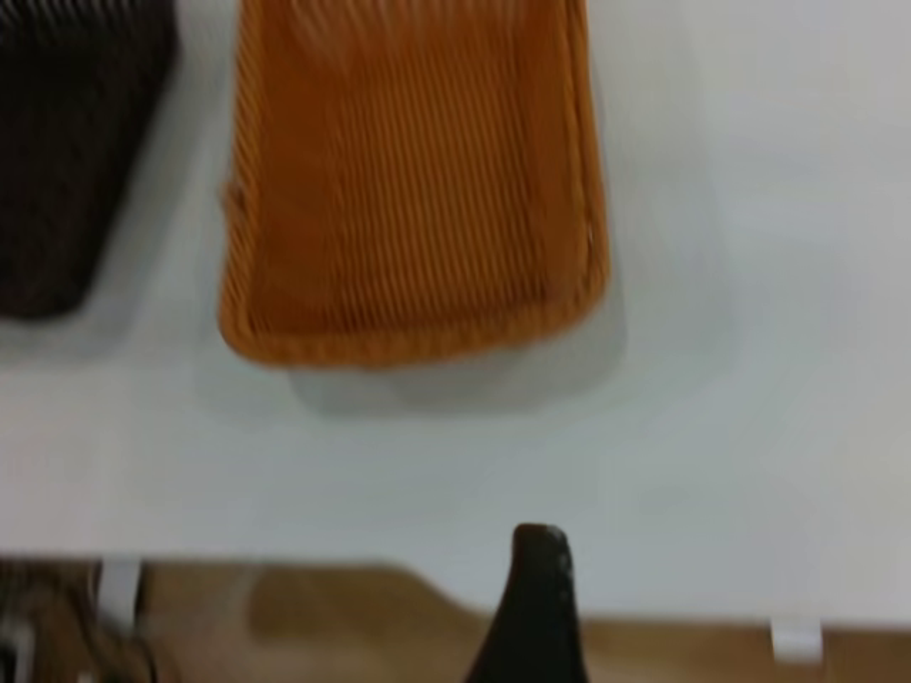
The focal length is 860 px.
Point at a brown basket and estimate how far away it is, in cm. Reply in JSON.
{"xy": [419, 216], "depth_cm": 50.9}
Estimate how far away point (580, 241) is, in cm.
40.1
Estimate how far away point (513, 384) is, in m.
0.469
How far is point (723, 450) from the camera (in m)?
0.436
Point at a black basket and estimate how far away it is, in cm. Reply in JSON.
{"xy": [83, 63], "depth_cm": 59.8}
